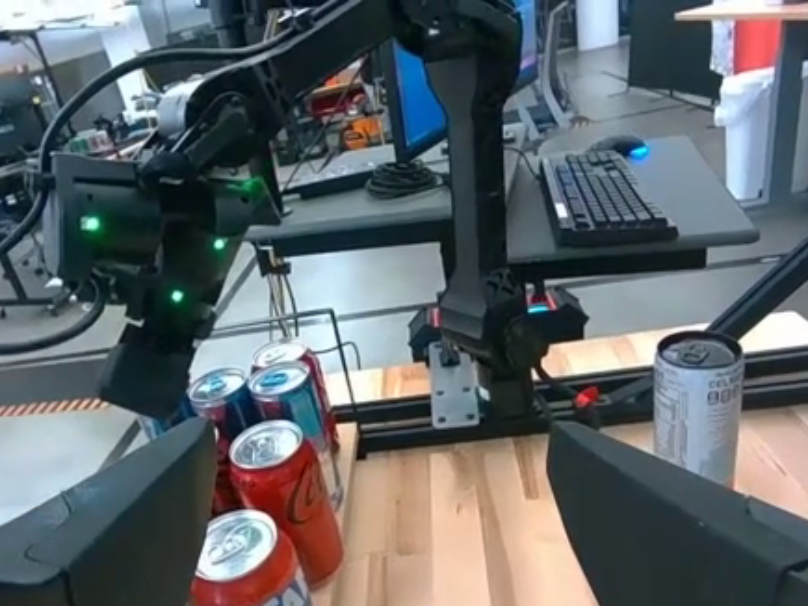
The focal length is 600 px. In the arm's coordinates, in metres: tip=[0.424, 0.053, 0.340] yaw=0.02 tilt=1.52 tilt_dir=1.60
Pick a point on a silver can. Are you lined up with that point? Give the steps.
Silver can: at (701, 355)
Spot straight below the gripper: below the picture
Gap right in the picture ≈ 0.224 m
Gap up in the picture ≈ 0.301 m
Picture right, in the arm's axes = (cos(yaw), sin(yaw)) = (cos(0.02), sin(0.02)) = (1.000, 0.020)
Picture up, in the arm's axes = (-sin(yaw), cos(yaw)) = (-0.020, 1.000)
Move = gap right × picture right + gap up × picture up = 0.224 × (1.000, 0.020) + 0.301 × (-0.020, 1.000) = (0.218, 0.305) m
Goal = tip + move = (0.424, 0.053) + (0.218, 0.305) = (0.642, 0.358) m
Length of the move = √(0.218² + 0.305²) = 0.375 m
Lined up (within 0.02 m)? 0.375 ≥ 0.02, so no
